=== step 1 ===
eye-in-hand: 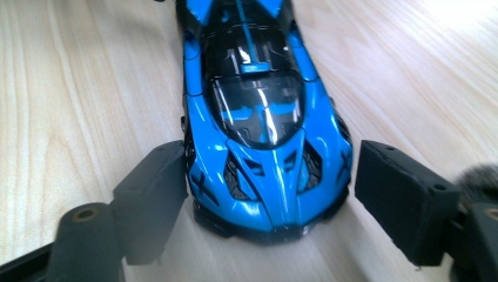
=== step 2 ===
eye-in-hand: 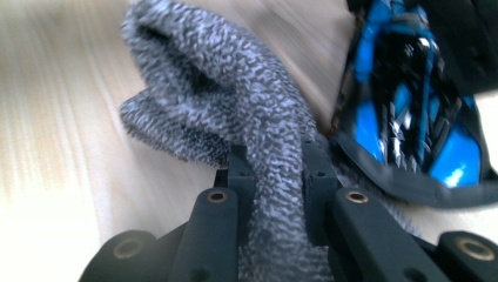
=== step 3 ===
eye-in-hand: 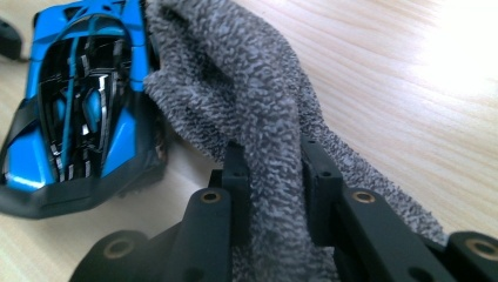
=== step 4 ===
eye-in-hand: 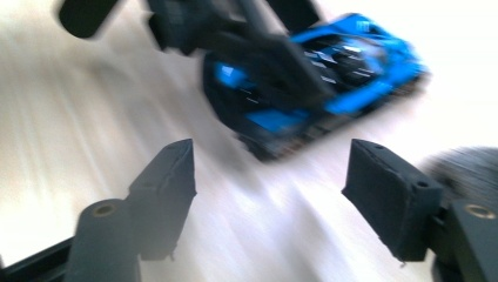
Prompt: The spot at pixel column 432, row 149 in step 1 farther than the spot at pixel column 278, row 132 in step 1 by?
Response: approximately 1.6 in

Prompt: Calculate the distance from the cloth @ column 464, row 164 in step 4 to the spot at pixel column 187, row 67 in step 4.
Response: approximately 6.6 in

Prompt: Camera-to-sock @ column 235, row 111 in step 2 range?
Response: approximately 3.6 in

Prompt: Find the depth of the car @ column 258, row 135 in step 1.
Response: approximately 3.4 in

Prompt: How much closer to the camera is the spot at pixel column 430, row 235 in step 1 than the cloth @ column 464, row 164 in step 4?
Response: 2.2 in

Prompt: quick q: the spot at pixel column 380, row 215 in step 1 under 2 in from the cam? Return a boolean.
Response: false

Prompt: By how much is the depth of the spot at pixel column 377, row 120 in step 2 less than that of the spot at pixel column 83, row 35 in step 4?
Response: 1.2 in

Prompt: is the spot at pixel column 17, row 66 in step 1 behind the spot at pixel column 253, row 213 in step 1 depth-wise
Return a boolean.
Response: true

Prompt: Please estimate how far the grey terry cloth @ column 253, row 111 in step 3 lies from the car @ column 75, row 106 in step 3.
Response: approximately 3.6 in

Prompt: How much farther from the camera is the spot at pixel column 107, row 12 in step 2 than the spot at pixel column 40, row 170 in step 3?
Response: 3.5 in

